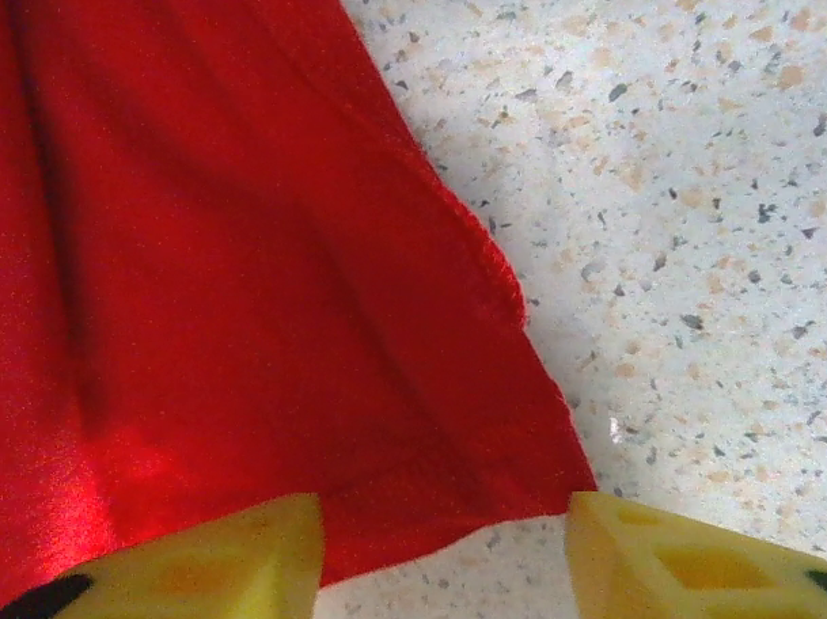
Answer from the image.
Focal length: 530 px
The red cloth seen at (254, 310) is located two inches from the end effector's fingertips.
